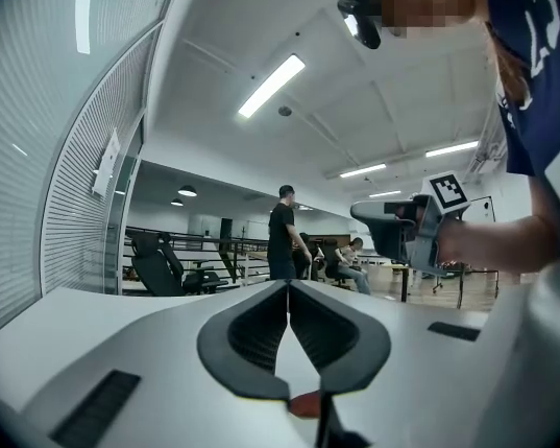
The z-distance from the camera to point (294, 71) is 1.33 m.
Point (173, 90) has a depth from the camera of 2.06 m.
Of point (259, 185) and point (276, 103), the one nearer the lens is point (276, 103).
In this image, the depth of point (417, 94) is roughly 1.89 m.
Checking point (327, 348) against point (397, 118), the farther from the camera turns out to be point (397, 118).
